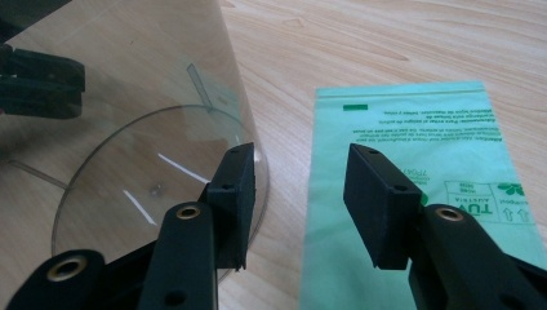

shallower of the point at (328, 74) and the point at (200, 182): The point at (200, 182)
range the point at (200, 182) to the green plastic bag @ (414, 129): 13.4 cm
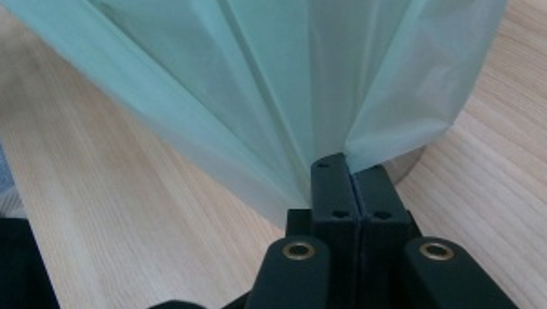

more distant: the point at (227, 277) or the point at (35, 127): The point at (35, 127)
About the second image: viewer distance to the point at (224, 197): 22.9 cm
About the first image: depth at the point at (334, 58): 21.2 cm
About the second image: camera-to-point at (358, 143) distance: 12.2 cm
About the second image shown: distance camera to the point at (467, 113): 22.2 cm
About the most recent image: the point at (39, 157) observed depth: 27.7 cm
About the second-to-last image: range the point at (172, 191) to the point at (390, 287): 13.2 cm
